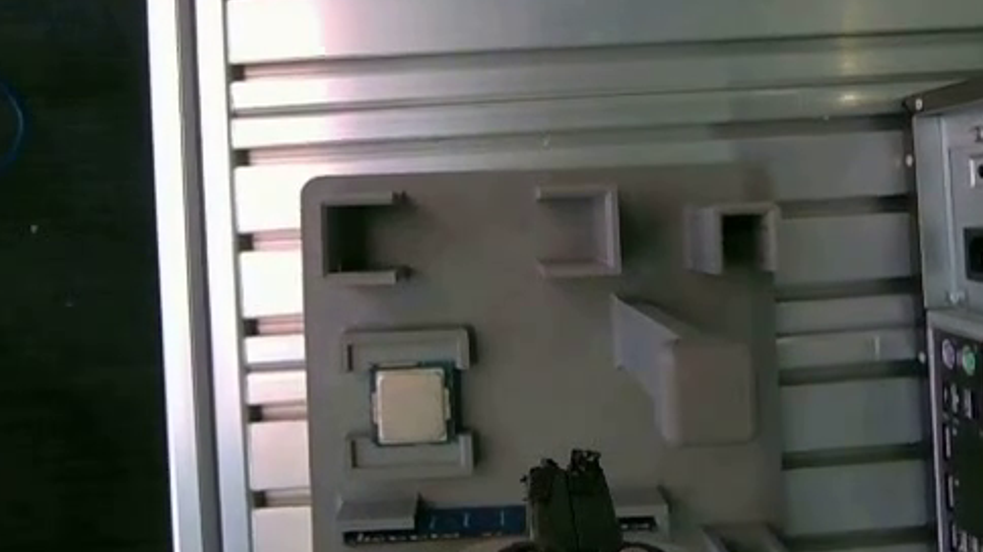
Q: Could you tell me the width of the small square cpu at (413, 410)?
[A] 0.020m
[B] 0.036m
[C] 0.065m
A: B
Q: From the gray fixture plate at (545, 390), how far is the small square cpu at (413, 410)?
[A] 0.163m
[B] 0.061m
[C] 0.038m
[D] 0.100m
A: B
